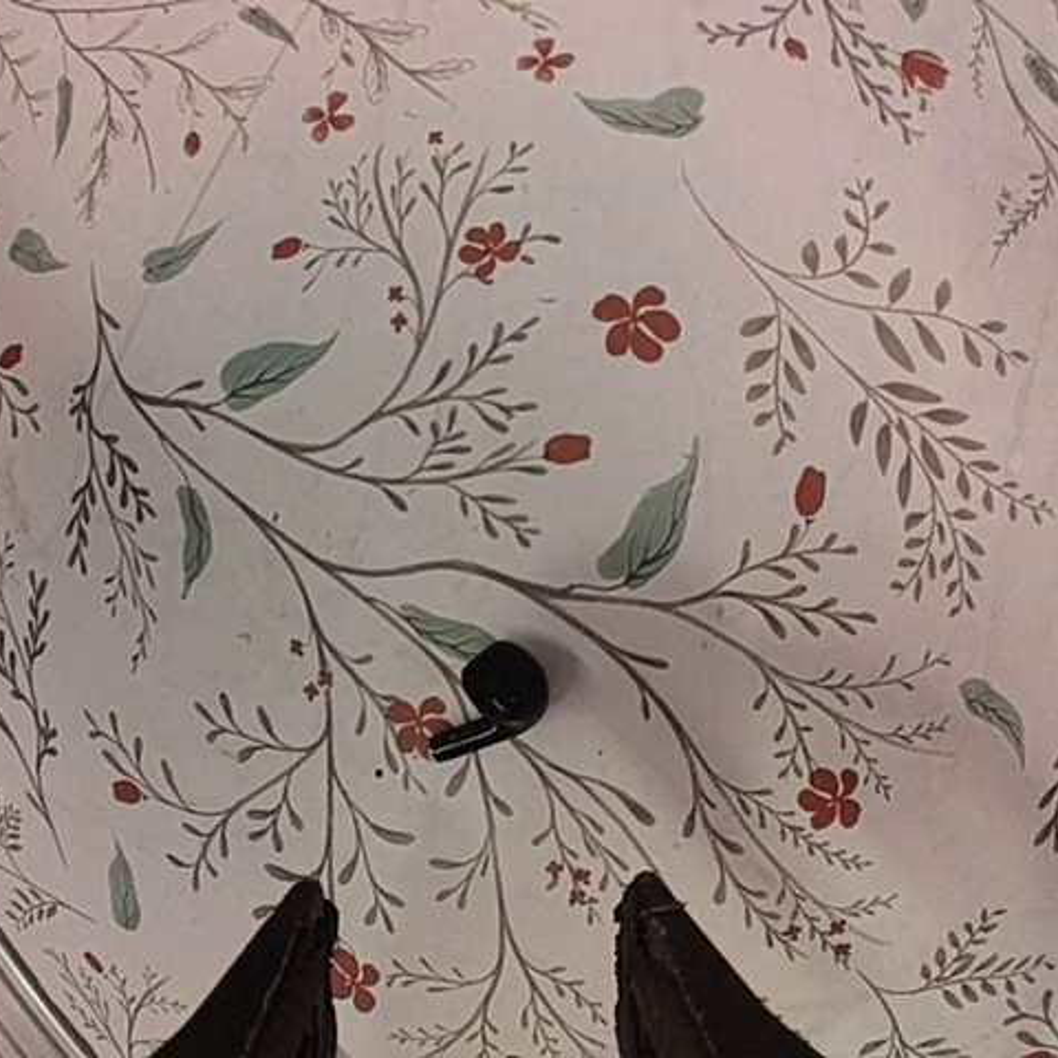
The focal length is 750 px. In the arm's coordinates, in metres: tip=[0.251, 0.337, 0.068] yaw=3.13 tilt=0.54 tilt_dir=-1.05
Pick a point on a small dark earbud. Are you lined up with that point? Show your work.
Small dark earbud: pixel (508, 684)
Going straight down, the gripper lands at: (555, 779)
Error right in the picture ≈ -0.007 m
Error up in the picture ≈ 0.023 m
Picture right, in the arm's axes = (cos(yaw), sin(yaw)) = (cos(3.13), sin(3.13)) = (-1.000, 0.012)
Picture up, in the arm's axes = (-sin(yaw), cos(yaw)) = (-0.012, -1.000)
Move = error right × picture right + error up × picture up = -0.007 × (-1.000, 0.012) + 0.023 × (-0.012, -1.000) = (0.007, -0.023) m
Goal = tip + move = (0.251, 0.337) + (0.007, -0.023) = (0.258, 0.314) m
Distance to move = √(0.007² + (-0.023)²) = 0.024 m
Lined up (within 0.02 m)? 0.024 ≥ 0.02, so no
